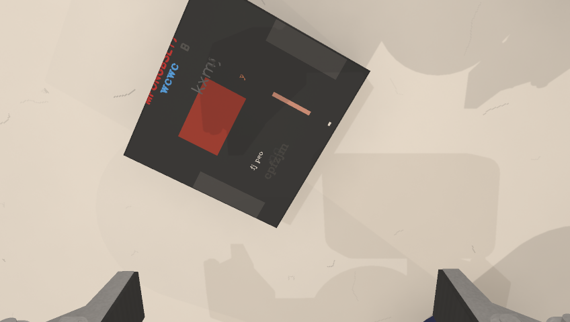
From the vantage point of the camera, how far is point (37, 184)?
212mm

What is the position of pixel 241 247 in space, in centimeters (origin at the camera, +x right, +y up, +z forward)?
(-2.6, -5.3, 22.5)

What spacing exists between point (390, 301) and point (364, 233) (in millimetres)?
53

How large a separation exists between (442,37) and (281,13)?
82 millimetres

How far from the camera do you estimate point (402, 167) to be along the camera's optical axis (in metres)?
0.21

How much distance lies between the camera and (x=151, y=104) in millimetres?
167

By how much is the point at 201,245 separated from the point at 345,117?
0.11m

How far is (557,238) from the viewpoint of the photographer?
0.22m

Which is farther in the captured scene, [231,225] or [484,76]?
[231,225]

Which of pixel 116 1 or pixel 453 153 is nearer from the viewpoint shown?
pixel 116 1

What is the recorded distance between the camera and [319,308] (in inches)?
9.43

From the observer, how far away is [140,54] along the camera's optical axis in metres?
0.19

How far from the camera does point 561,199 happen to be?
0.22m

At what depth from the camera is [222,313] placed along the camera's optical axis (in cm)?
24.0

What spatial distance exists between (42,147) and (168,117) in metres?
0.09

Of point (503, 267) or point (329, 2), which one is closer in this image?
point (329, 2)

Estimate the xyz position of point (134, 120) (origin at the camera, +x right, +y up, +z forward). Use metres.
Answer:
(-0.081, 0.022, 0.200)
